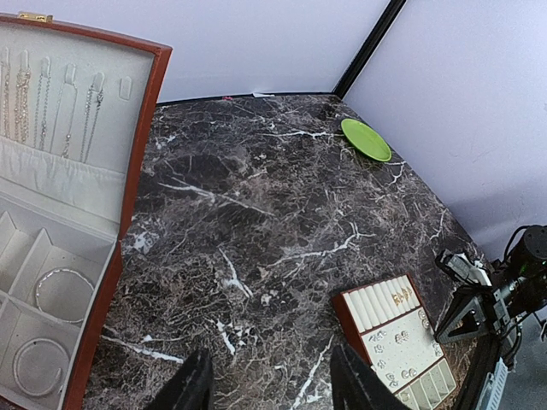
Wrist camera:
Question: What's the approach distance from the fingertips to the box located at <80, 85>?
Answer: The box located at <80, 85>: 141 mm.

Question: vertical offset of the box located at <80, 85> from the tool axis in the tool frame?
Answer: The gripper should go 98 mm up.

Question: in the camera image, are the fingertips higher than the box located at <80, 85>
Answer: No.

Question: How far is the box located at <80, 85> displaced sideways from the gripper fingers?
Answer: 147 mm left, roughly.

